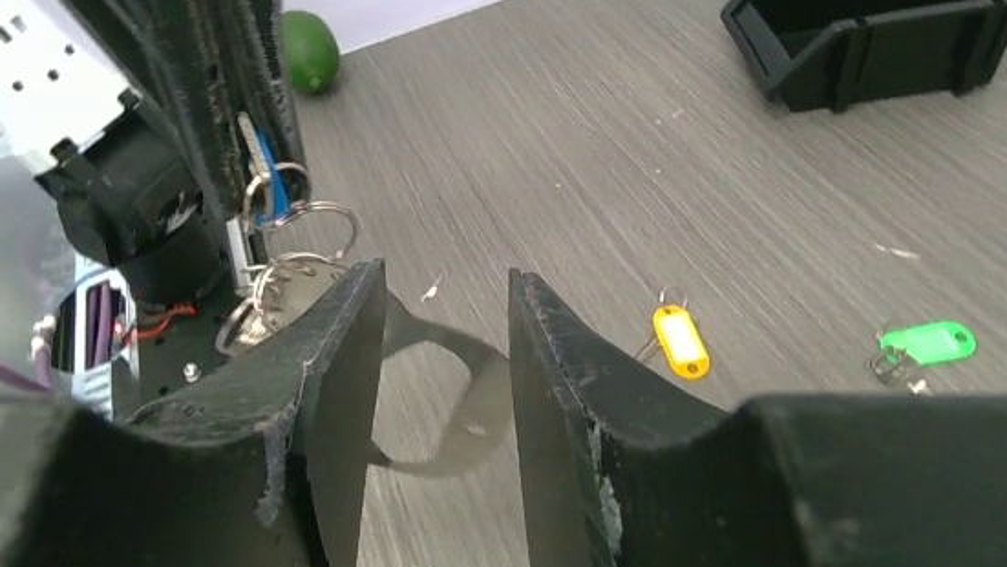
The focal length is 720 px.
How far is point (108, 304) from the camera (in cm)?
51.1
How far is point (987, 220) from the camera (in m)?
0.442
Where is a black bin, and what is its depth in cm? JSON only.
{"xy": [911, 11], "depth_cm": 47.4}
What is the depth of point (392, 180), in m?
0.558
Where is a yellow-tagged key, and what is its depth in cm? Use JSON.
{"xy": [678, 337], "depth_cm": 41.4}
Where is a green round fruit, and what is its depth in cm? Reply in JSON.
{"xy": [309, 42], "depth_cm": 62.7}
